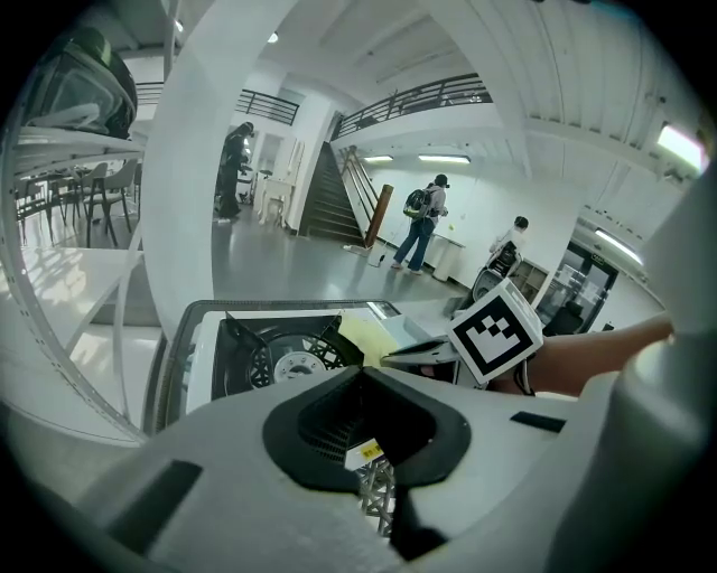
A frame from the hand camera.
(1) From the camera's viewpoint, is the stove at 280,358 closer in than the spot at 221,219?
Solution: yes
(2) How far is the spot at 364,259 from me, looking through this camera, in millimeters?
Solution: 2835
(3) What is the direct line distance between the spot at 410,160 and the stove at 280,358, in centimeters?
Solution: 486.1
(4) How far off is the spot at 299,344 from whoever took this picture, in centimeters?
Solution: 23.7
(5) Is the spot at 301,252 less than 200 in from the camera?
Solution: yes
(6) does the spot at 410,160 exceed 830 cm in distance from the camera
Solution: no
